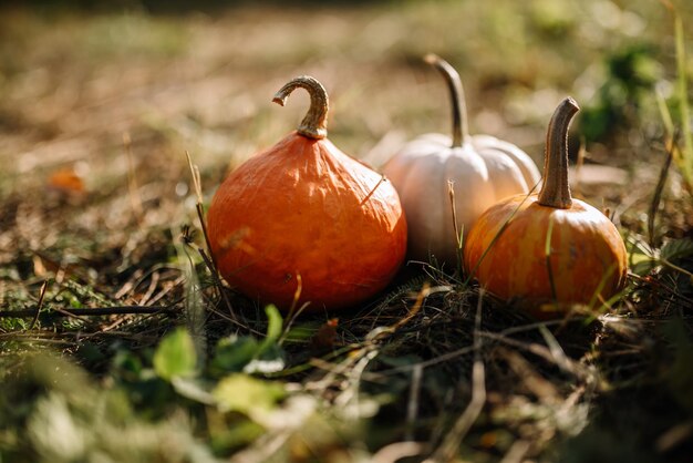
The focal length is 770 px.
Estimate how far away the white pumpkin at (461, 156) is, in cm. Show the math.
Opposite edges: (425, 56), (537, 187)
Real size ≈ 12.8 cm
Size in pixels = √((537 - 425)² + (187 - 56)²) = 172 px
Depth = focal length × real size / size in pixels = 770 × 12.8 / 172 = 57.3 cm
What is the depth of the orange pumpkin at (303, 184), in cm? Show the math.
Opposite edges: (308, 76), (308, 308)
Real size ≈ 15.6 cm
Size in pixels = 308 - 76 = 232 px
Depth = focal length × real size / size in pixels = 770 × 15.6 / 232 = 51.8 cm
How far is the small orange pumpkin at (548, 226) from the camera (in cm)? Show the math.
Opposite edges: (567, 97), (567, 311)
Real size ≈ 13.6 cm
Size in pixels = 311 - 97 = 214 px
Depth = focal length × real size / size in pixels = 770 × 13.6 / 214 = 48.9 cm
